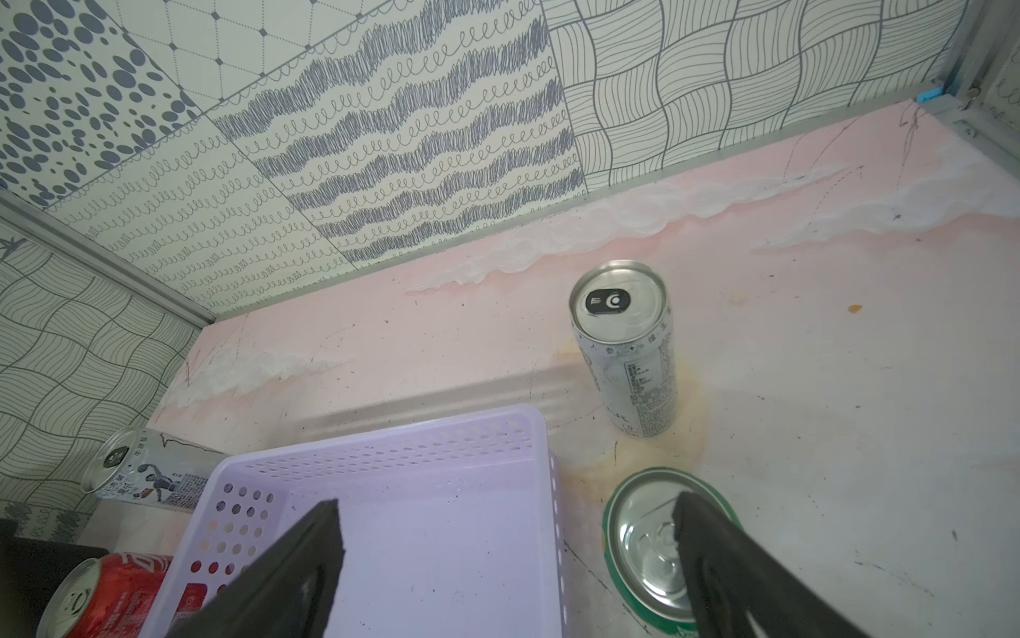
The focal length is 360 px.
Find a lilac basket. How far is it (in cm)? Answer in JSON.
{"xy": [444, 488], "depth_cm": 33.4}
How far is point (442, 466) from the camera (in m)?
0.340
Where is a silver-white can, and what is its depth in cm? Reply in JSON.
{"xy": [621, 313], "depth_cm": 19.8}
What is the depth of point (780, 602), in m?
0.060
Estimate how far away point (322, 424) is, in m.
0.446
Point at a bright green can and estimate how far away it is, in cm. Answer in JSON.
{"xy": [639, 546], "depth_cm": 16.4}
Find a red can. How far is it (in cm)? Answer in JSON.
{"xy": [104, 596], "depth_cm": 28.4}
